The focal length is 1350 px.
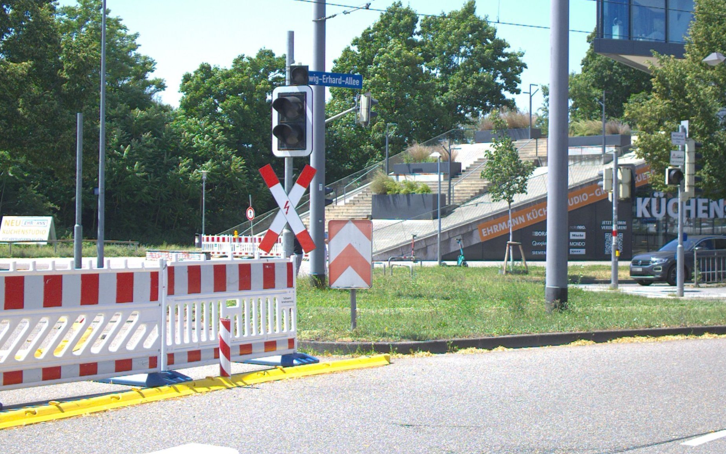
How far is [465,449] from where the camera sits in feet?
29.9

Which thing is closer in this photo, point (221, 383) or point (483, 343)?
point (221, 383)

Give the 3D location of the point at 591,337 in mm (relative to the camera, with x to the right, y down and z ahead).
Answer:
(2770, 1332, 16396)

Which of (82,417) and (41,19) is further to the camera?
(41,19)

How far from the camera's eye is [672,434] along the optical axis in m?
10.1

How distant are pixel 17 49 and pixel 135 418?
35.7 m

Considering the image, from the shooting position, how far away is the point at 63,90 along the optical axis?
43.2 meters

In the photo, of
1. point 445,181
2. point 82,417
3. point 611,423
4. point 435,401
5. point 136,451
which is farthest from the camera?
point 445,181

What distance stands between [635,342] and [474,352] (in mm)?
2940

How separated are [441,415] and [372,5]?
1880cm

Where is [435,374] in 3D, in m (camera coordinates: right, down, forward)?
(0.71, 1.43, 13.18)

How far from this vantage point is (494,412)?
11.0 meters

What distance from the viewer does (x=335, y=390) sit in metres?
11.7

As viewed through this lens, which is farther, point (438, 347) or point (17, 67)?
point (17, 67)

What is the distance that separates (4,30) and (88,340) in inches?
1171

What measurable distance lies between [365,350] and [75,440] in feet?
19.8

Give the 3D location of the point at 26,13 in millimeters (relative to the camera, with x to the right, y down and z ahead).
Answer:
(-10955, -6894, 43919)

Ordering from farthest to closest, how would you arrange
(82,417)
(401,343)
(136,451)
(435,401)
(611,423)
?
1. (401,343)
2. (435,401)
3. (611,423)
4. (82,417)
5. (136,451)

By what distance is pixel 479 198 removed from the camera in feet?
219

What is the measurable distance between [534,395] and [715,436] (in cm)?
205

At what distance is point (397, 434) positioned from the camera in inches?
379

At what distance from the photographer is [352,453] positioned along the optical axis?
8805 mm

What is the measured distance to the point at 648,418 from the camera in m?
10.9
